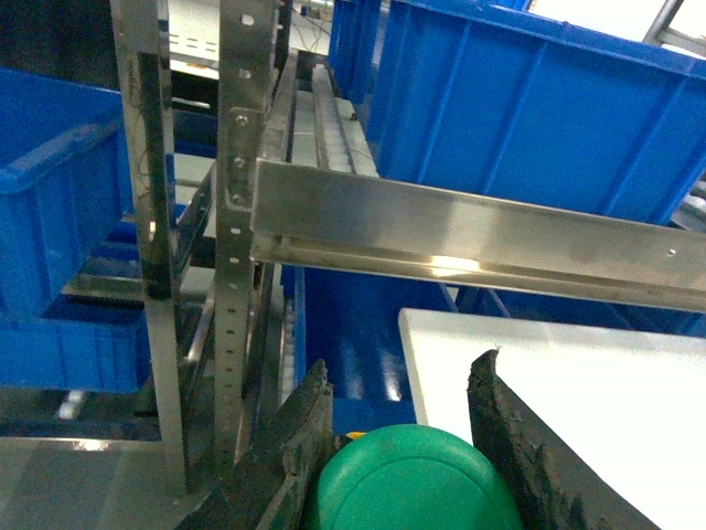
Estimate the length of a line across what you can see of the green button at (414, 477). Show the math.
True span ≈ 3.1 cm
Endpoints: (319, 477), (500, 477)
Apparent span = 500 − 319 = 181 px
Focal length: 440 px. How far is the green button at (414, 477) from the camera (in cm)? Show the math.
Distance = focal length × true span / apparent span = 440 × 3.1 / 181 = 7.5 cm
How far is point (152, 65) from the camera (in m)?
0.40
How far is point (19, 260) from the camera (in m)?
0.41
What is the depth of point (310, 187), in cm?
38.3
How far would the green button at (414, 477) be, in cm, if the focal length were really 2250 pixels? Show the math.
Distance = focal length × true span / apparent span = 2250 × 3.1 / 181 = 38.5 cm
